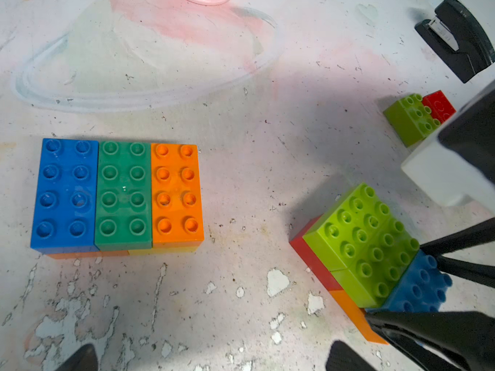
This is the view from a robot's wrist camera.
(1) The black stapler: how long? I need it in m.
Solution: My estimate is 0.094 m.
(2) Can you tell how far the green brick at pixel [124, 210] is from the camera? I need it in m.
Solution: Its depth is about 0.148 m.
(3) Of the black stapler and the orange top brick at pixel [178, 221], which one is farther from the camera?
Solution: The black stapler, it's more distant.
